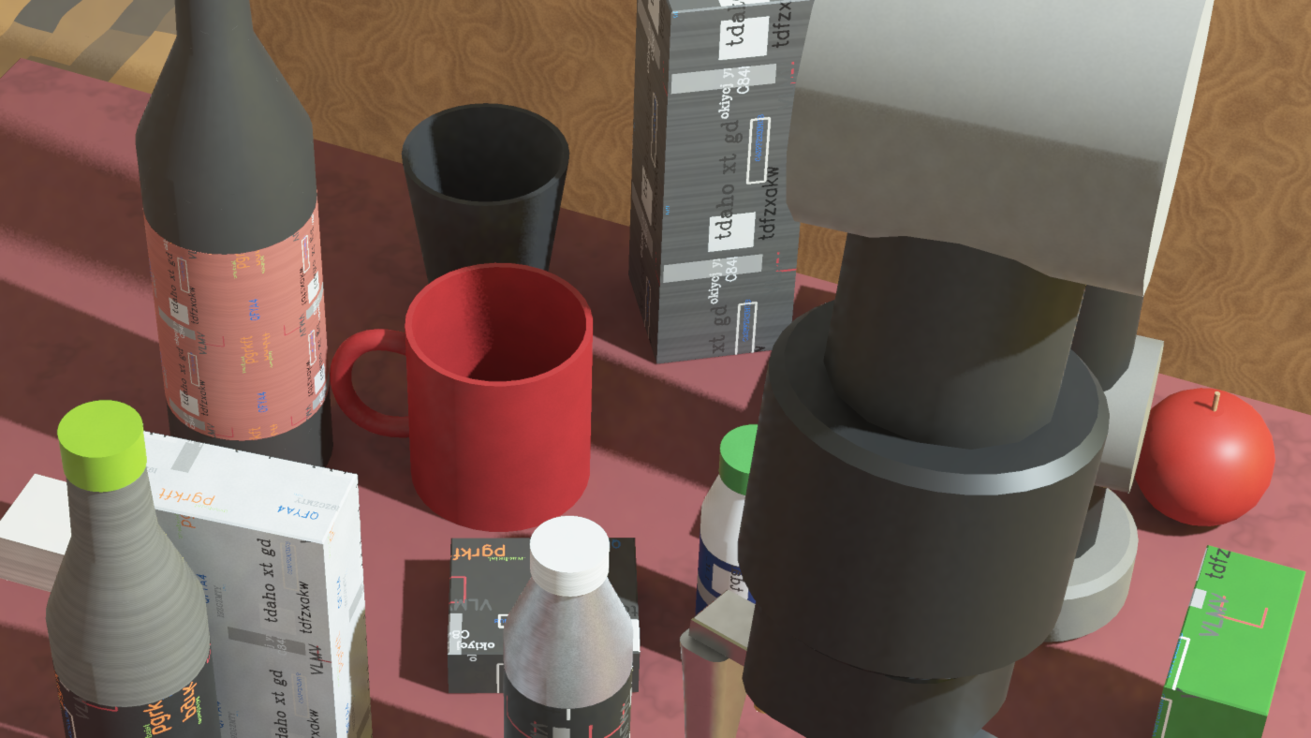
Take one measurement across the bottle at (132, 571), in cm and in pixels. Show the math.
Actual size ≈ 4.9 cm
Endpoints: (54, 581), (188, 565)
Size in pixels = √((188 − 54)² + (581 − 565)²) = 135 px
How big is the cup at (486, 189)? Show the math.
Actual size ≈ 7.5 cm
Endpoints: (410, 197), (564, 182)
Size in pixels = √((564 − 410)² + (197 − 182)²) = 155 px
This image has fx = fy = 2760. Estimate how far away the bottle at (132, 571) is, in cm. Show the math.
Distance = focal length × actual size ÷ size in pixels = 2760 × 4.9 ÷ 135 = 100.2 cm
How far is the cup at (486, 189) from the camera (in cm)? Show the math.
Distance = focal length × actual size ÷ size in pixels = 2760 × 7.5 ÷ 155 = 133.5 cm
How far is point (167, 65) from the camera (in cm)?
116.2
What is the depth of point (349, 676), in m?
1.126
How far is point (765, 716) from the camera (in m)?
1.201
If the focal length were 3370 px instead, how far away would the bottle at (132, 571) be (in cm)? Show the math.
Distance = focal length × actual size ÷ size in pixels = 3370 × 4.9 ÷ 135 = 122.3 cm
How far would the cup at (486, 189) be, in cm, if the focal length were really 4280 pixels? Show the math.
Distance = focal length × actual size ÷ size in pixels = 4280 × 7.5 ÷ 155 = 207.1 cm
